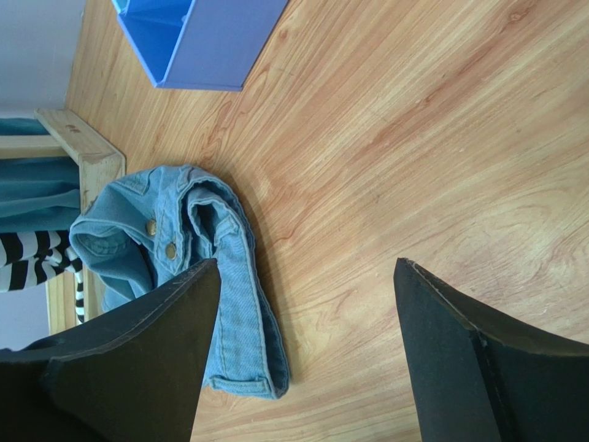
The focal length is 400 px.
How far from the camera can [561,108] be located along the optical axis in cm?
16.9

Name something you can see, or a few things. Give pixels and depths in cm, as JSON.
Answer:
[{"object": "denim jacket", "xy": [196, 239], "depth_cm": 38.8}]

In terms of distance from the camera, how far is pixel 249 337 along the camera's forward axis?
0.32 meters

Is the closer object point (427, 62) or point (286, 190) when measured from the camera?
point (427, 62)

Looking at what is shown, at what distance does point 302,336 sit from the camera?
0.32m

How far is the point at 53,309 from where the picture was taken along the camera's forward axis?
0.80 m

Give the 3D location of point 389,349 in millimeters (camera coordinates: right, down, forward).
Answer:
(63, 85, 258)

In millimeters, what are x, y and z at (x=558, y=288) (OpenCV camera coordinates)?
(124, 32, 180)

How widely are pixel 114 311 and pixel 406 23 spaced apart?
20.6 cm

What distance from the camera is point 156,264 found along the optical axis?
45.0 cm

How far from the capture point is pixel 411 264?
0.13 metres

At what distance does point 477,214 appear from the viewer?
0.666ft

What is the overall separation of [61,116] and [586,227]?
0.69 metres

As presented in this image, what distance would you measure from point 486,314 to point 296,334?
25.3cm

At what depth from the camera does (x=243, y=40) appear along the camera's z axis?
285 millimetres

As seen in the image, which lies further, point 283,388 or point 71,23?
point 71,23

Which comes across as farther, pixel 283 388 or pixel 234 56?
pixel 283 388

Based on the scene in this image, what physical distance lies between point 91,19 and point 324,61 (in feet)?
1.46
